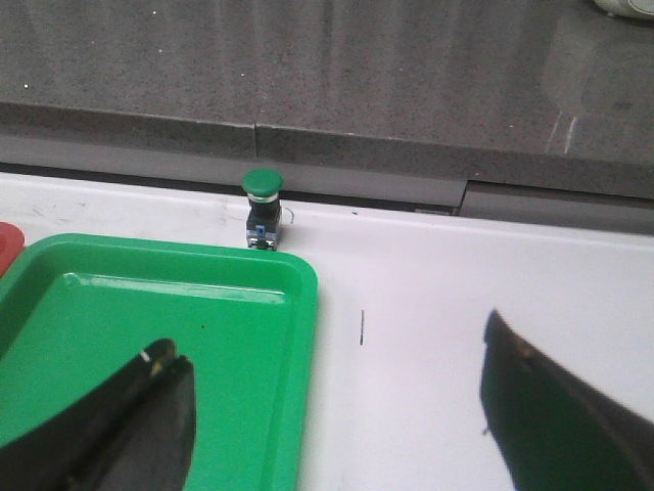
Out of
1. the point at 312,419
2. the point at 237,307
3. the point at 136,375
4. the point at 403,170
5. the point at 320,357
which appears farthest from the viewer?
the point at 403,170

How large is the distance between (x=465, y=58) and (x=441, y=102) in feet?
0.44

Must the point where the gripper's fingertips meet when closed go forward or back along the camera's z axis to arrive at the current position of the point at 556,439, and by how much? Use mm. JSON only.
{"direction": "back", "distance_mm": 34}

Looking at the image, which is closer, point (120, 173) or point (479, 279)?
point (479, 279)

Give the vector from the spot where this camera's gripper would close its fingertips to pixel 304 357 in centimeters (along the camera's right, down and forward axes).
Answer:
(-1.8, 6.2, 26.8)

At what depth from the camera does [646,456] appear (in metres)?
0.07

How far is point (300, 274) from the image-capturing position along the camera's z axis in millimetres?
444

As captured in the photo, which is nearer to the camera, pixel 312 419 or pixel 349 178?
pixel 312 419

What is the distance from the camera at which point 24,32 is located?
63.8 centimetres

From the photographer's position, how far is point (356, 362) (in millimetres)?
414

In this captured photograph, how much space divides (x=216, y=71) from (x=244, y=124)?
0.12 m

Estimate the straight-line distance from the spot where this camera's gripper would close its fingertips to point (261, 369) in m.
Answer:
0.30

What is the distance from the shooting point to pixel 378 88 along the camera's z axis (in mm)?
581

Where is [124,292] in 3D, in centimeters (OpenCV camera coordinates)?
(-17.9, 5.2, 45.5)

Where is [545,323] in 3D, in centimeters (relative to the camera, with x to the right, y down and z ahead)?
(19.9, 8.1, 45.6)

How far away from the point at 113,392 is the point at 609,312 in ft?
1.60

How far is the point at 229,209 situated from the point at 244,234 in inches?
1.83

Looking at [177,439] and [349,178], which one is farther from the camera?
[349,178]

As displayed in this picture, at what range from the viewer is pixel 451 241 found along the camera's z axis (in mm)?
532

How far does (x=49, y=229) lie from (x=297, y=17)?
1.464 feet

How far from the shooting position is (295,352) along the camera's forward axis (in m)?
0.39

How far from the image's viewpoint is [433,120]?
0.53 m

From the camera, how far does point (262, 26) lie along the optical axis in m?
0.70

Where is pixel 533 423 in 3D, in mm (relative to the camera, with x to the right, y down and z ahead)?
(37, 34, 90)

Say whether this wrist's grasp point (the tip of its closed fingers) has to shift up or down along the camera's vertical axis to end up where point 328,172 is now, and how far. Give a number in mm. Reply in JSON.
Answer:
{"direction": "up", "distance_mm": 99}

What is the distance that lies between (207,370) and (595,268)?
39.0cm

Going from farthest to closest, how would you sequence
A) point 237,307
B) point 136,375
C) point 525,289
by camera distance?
point 525,289 → point 237,307 → point 136,375
